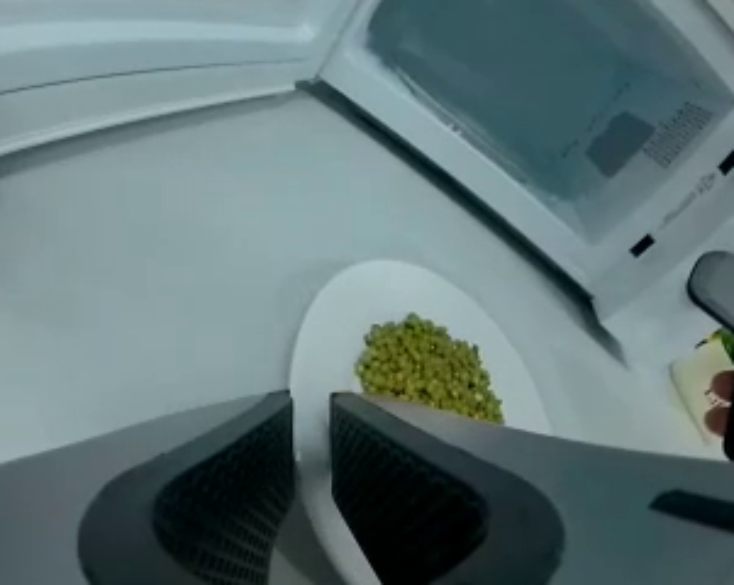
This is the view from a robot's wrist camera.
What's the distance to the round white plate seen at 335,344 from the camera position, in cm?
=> The round white plate seen at 335,344 sits about 15 centimeters away.
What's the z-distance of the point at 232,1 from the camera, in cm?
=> Close to 14 centimeters.
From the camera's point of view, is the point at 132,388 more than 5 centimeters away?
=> yes
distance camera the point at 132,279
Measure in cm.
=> That's 12 centimeters.
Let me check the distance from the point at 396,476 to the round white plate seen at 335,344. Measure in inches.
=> Estimated: 3 inches.
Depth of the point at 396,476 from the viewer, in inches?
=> Around 3 inches.
